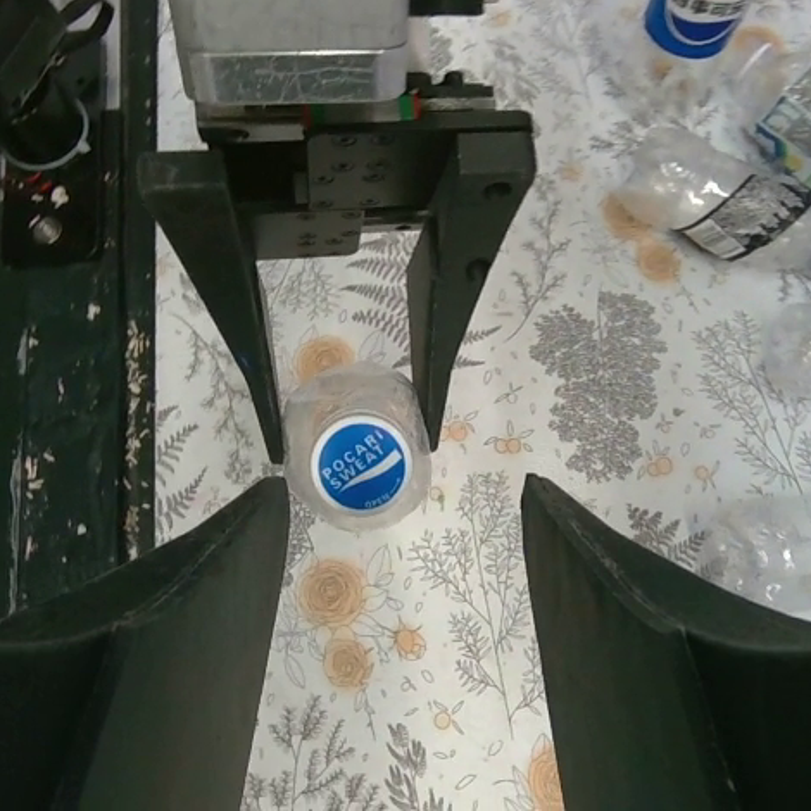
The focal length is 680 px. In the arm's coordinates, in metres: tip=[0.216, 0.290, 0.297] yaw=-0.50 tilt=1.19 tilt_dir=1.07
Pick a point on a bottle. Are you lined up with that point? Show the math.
Bottle: at (354, 432)
Spot straight below the gripper: (407, 523)
Gap right in the image ≈ -0.014 m
Gap up in the image ≈ 0.024 m
Image right, in the arm's axes = (cos(yaw), sin(yaw)) = (cos(-0.50), sin(-0.50)) = (0.878, -0.479)
Image up, in the arm's axes = (-sin(yaw), cos(yaw)) = (0.479, 0.878)
Move = gap right × image right + gap up × image up = -0.014 × (0.878, -0.479) + 0.024 × (0.479, 0.878) = (-0.001, 0.028) m
Target = tip + move = (0.216, 0.290) + (-0.001, 0.028) = (0.215, 0.318) m
Distance to move = √((-0.001)² + 0.028²) = 0.028 m
Lined up (within 0.02 m)? 0.028 ≥ 0.02, so no
